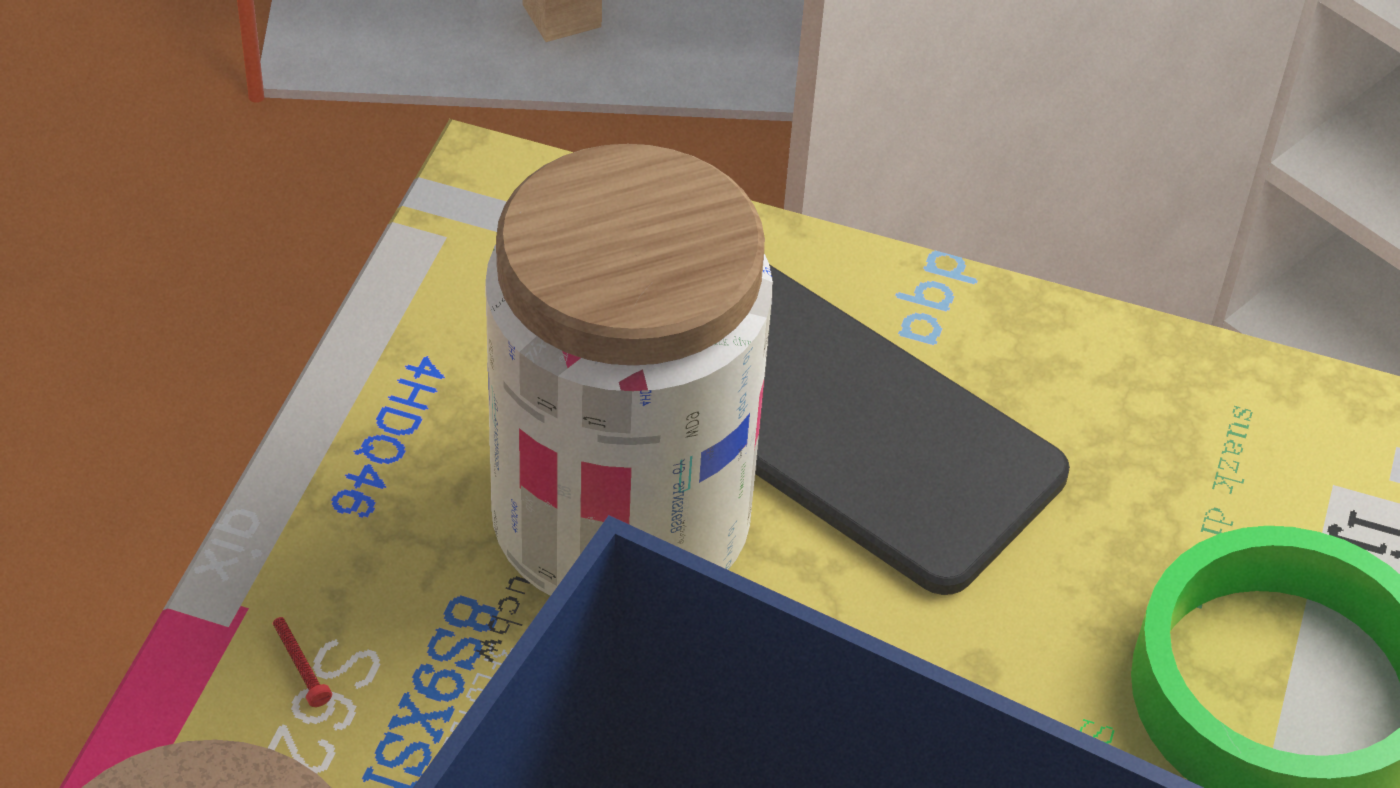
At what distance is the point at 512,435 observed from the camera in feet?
2.497

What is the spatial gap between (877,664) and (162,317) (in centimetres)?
149.2

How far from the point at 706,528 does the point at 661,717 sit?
0.074 meters

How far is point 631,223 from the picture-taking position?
28.91 inches

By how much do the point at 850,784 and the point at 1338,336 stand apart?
1251mm

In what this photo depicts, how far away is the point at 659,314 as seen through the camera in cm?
71.3

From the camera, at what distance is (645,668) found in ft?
2.348

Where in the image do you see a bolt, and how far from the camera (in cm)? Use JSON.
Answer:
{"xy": [302, 665], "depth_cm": 78.4}

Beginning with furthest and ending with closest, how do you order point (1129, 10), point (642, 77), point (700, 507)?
point (642, 77) → point (1129, 10) → point (700, 507)

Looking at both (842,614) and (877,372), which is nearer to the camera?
(842,614)

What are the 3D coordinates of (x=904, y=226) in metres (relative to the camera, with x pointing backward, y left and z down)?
(-1.488, -0.116, -0.095)

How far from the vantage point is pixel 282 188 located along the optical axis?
2167 mm

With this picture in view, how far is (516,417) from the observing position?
0.752m

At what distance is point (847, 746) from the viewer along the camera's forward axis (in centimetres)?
69.3

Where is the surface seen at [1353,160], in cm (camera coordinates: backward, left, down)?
(-176.5, -44.0, -15.7)

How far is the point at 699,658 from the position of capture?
2.292ft

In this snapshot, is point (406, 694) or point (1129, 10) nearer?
point (406, 694)

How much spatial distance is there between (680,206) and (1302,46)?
1.034 meters
